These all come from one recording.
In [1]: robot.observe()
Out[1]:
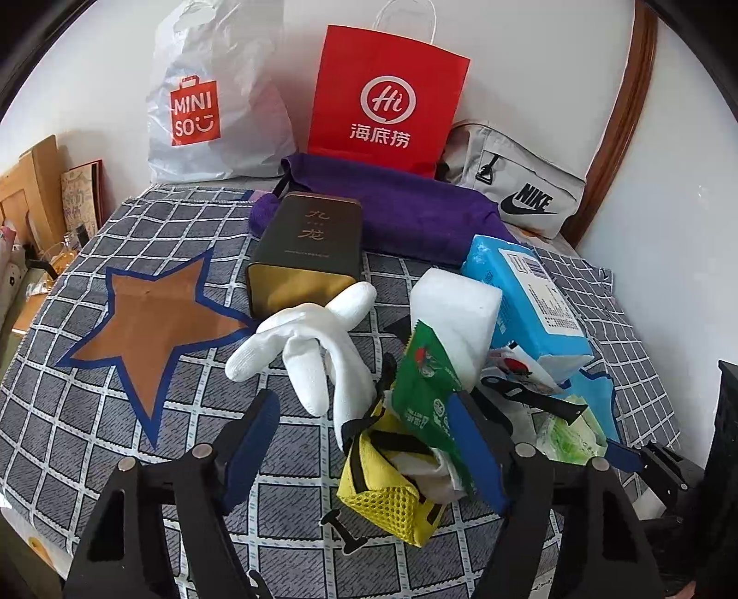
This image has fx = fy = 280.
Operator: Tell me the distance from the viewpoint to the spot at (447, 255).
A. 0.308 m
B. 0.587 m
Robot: A. 0.308 m
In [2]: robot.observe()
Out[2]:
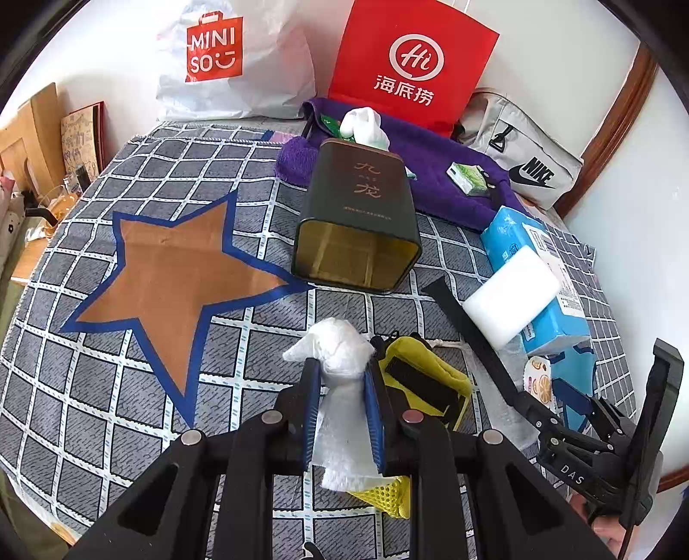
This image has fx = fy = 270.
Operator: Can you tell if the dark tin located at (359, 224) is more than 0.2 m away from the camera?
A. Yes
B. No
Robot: B. No
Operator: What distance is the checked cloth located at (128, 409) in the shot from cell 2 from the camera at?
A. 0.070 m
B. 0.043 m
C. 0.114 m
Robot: C. 0.114 m
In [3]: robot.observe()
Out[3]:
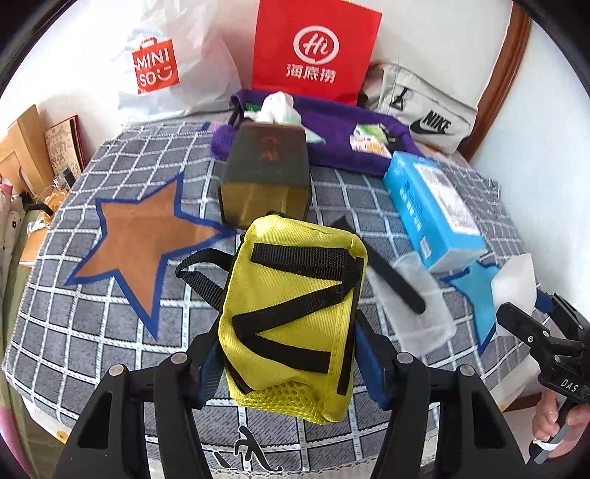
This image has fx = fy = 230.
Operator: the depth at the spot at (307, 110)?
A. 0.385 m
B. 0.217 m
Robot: A. 0.385 m
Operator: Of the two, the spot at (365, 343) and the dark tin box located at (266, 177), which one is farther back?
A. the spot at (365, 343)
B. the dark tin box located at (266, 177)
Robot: B. the dark tin box located at (266, 177)
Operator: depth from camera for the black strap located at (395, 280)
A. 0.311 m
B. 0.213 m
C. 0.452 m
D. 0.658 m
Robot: B. 0.213 m
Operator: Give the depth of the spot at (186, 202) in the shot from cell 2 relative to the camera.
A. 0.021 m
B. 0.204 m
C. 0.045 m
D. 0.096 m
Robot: B. 0.204 m
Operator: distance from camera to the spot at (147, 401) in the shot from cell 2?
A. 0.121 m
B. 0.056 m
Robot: A. 0.121 m
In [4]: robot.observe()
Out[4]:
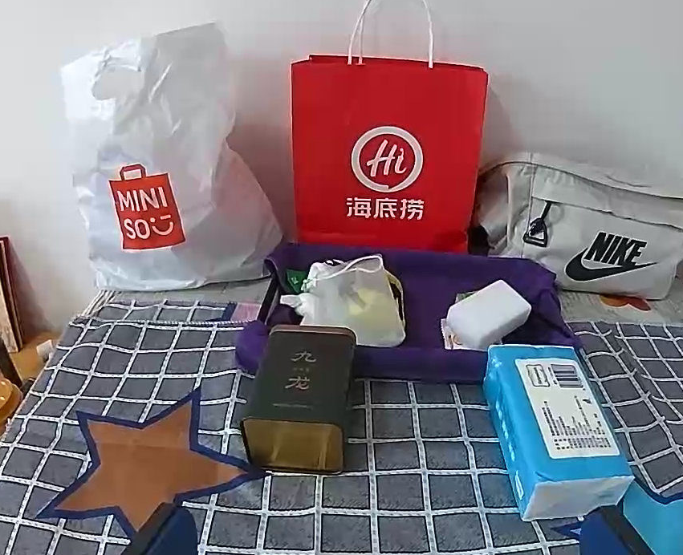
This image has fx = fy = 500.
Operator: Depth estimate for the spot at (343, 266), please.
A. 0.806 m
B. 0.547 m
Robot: B. 0.547 m
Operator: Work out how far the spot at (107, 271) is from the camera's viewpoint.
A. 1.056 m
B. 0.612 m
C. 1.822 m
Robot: B. 0.612 m
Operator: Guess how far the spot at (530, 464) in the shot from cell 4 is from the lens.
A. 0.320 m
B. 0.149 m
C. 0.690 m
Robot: A. 0.320 m
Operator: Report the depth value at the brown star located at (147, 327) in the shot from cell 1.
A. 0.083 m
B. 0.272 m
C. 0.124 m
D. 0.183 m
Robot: D. 0.183 m
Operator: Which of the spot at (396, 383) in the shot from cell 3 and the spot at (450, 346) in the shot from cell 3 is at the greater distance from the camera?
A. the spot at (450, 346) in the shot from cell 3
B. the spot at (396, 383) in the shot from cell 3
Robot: A. the spot at (450, 346) in the shot from cell 3
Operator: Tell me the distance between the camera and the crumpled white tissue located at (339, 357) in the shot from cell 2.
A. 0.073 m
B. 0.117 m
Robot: B. 0.117 m
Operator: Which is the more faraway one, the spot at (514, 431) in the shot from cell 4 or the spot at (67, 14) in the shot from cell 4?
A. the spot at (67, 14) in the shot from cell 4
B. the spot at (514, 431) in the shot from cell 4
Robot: A. the spot at (67, 14) in the shot from cell 4
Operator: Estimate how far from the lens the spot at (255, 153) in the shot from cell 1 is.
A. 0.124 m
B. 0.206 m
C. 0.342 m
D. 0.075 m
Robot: C. 0.342 m
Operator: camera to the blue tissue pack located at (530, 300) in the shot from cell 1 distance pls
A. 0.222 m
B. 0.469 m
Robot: A. 0.222 m
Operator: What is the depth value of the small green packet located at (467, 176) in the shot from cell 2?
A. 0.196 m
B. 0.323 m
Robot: B. 0.323 m
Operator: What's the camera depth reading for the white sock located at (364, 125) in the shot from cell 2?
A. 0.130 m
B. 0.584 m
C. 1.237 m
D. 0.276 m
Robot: D. 0.276 m
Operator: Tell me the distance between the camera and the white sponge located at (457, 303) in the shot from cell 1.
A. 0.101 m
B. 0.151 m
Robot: B. 0.151 m
